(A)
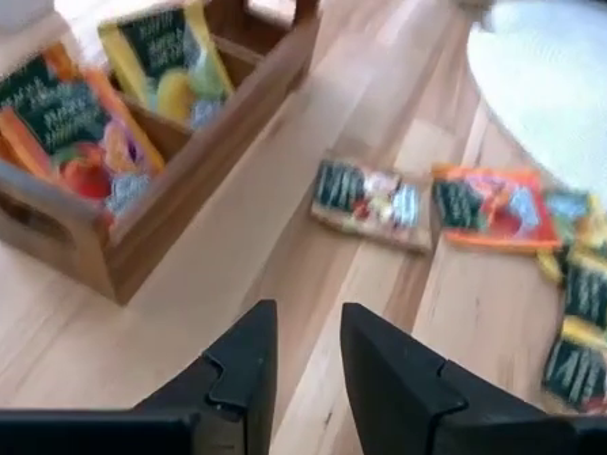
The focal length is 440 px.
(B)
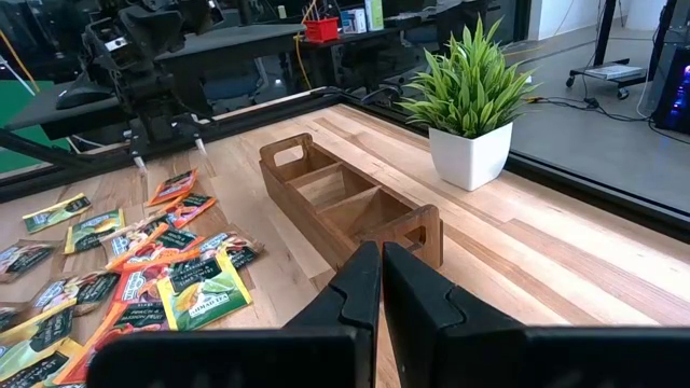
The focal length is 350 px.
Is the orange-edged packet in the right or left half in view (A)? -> right
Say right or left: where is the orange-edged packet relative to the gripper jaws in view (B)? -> left
